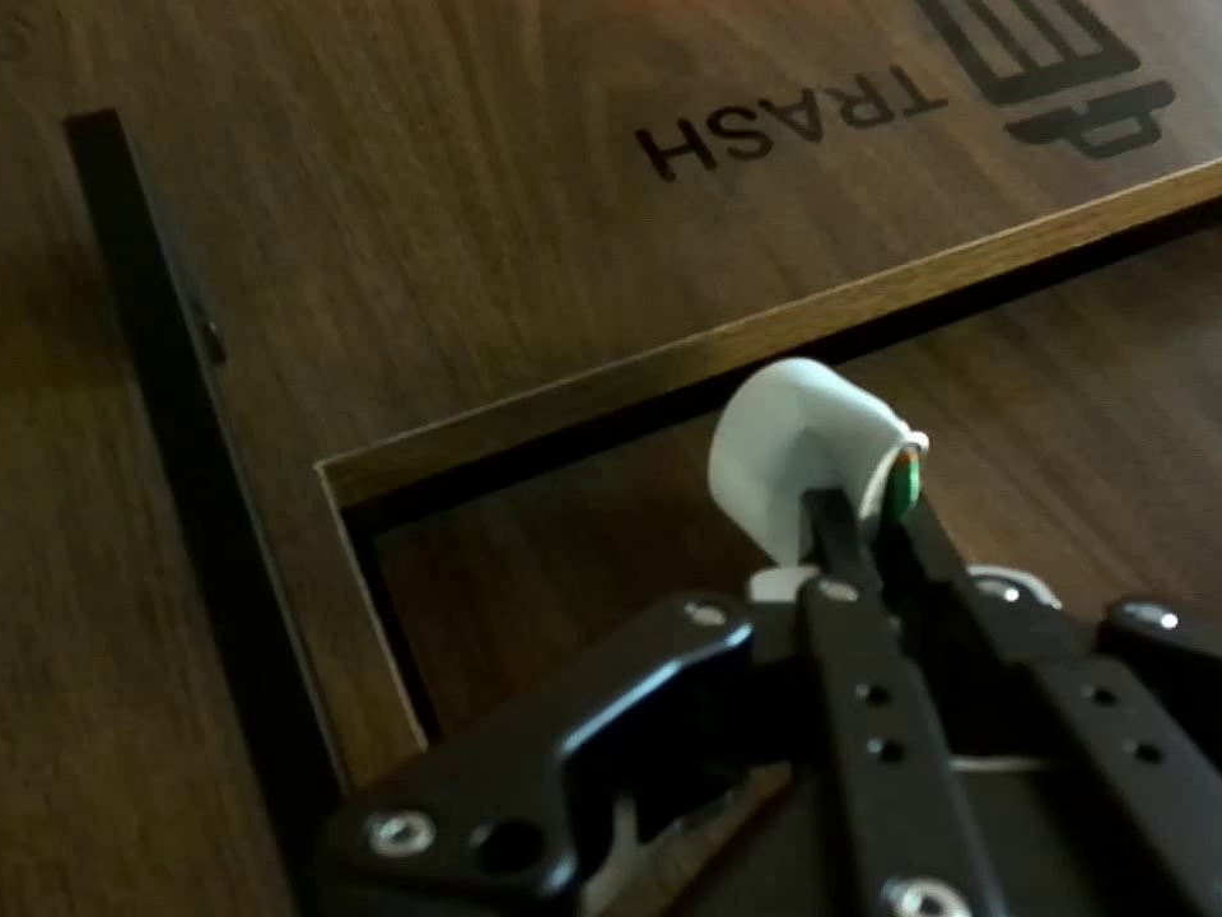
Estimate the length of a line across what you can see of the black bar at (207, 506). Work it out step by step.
Actual size ~ 1.0 cm
Endpoints: (178, 516), (247, 495)
Size in the image = sqrt((247 - 178)**2 + (516 - 495)**2) = 72 px
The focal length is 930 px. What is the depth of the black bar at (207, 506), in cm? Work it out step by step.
Depth = focal length * actual size / size in the image = 930 * 1.0 / 72 = 12.9 cm
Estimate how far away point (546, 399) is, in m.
0.189
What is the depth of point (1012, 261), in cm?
23.5
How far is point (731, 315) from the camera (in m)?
0.201
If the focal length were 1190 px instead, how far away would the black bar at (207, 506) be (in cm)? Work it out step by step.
Depth = focal length * actual size / size in the image = 1190 * 1.0 / 72 = 16.5 cm
